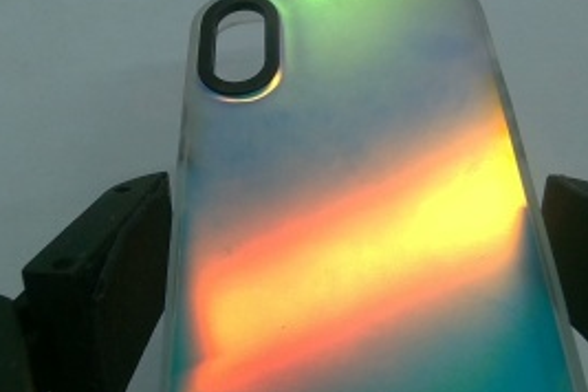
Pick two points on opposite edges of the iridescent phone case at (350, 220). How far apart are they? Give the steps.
True span ≈ 6.4 cm
Edges: (177, 220), (538, 220)
Span in pixels = 538 - 177 = 361 px
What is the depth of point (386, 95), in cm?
9.4
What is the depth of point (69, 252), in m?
0.070
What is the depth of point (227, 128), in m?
0.091
